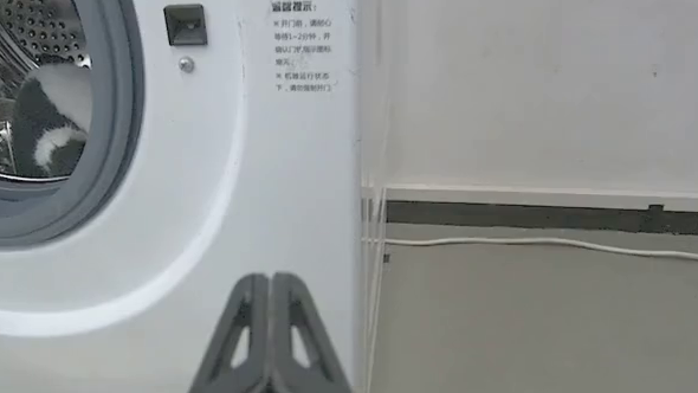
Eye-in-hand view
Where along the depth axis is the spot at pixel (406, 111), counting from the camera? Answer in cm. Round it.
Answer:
It's 90 cm away.
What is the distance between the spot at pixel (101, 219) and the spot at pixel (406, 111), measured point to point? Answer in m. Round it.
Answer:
roughly 0.58 m
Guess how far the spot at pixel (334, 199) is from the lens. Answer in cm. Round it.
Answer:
The camera is 35 cm from the spot at pixel (334, 199).
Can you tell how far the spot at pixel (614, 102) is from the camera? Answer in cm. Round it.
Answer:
86 cm, roughly.
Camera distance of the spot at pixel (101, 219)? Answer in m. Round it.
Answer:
0.40 m or so.
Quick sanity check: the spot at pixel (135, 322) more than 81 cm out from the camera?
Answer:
No.
